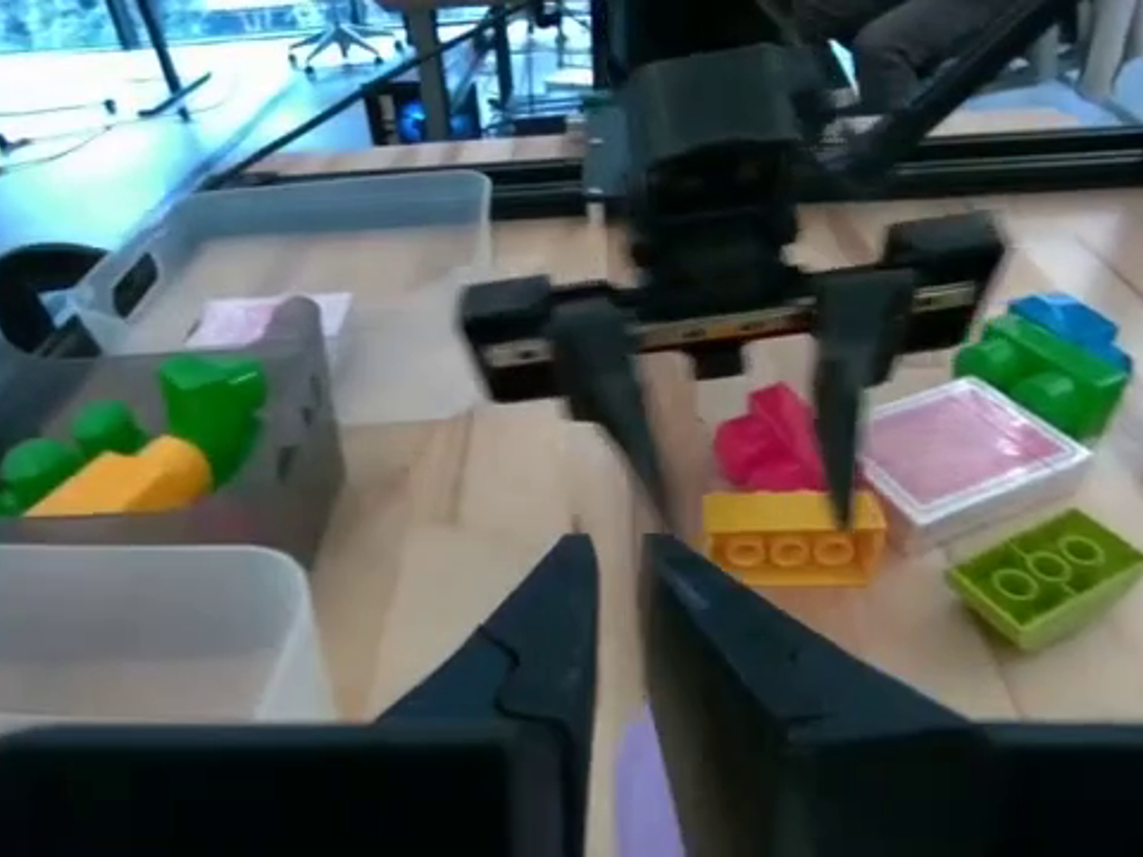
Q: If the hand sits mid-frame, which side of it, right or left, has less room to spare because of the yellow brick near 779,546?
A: right
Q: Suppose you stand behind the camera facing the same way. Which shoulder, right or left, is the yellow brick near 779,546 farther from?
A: left
